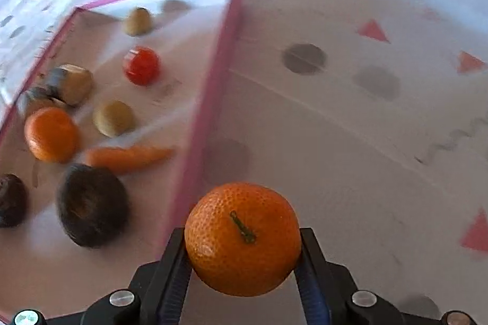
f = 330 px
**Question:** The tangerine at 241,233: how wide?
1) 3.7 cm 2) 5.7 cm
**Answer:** 1

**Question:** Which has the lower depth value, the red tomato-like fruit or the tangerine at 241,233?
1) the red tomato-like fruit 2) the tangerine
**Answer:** 2

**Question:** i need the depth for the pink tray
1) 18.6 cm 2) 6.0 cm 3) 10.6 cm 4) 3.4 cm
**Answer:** 1

